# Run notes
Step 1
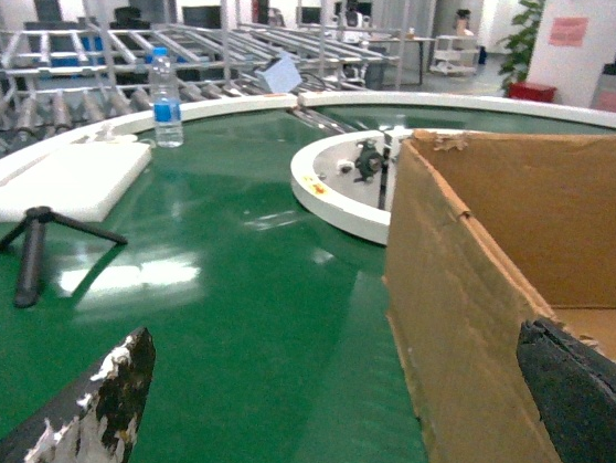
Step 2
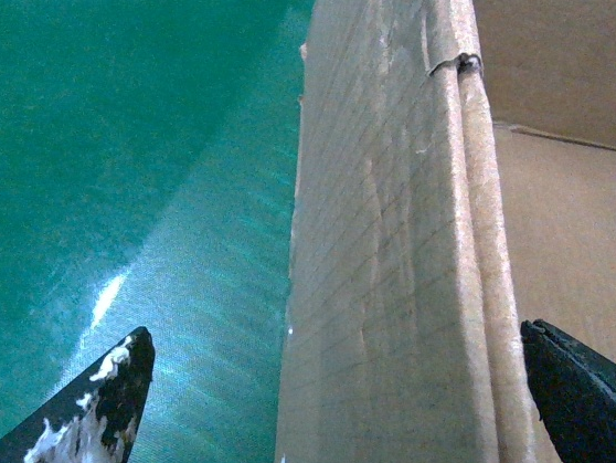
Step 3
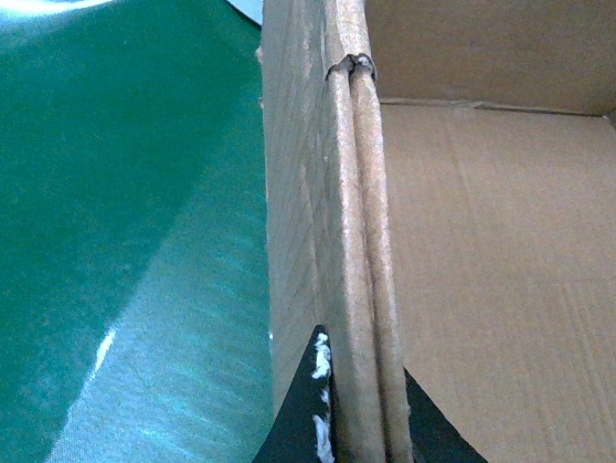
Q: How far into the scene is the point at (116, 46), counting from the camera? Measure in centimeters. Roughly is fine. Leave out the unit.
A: 39
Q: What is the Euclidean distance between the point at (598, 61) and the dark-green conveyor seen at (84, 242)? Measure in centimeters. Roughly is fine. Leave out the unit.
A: 38
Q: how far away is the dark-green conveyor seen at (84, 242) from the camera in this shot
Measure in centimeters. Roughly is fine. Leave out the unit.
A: 29
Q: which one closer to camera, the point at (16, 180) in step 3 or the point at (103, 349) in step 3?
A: point at (103, 349) in step 3
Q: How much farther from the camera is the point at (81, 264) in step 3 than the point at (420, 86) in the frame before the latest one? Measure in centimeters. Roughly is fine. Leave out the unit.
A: 19
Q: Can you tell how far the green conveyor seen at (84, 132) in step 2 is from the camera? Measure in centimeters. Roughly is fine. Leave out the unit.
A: 28
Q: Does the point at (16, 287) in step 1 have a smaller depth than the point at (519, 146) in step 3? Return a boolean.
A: false
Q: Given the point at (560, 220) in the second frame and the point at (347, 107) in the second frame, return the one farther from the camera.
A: point at (560, 220) in the second frame
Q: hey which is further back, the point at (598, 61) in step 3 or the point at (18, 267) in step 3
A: point at (598, 61) in step 3
